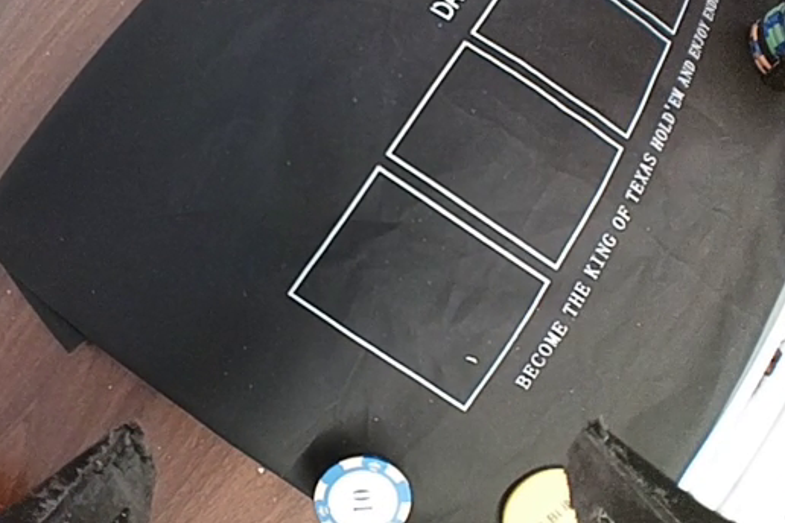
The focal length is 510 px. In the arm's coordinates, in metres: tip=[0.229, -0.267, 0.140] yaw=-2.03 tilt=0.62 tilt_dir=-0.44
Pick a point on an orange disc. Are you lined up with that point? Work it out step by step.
Orange disc: pixel (539, 513)
Where the gripper would land, going straight down: (367, 371)
Gap right in the image ≈ 0.081 m
Gap up in the image ≈ -0.074 m
Image right, in the arm's axes = (cos(yaw), sin(yaw)) = (cos(-2.03), sin(-2.03)) = (-0.443, -0.896)
Image up, in the arm's axes = (-sin(yaw), cos(yaw)) = (0.896, -0.443)
Move = gap right * image right + gap up * image up = 0.081 * (-0.443, -0.896) + (-0.074) * (0.896, -0.443) = (-0.102, -0.040) m
Target = tip + move = (0.229, -0.267) + (-0.102, -0.040) = (0.127, -0.307) m
Length of the move = sqrt((-0.102)^2 + (-0.040)^2) = 0.110 m
Lined up (within 0.02 m)? 0.110 >= 0.02, so no
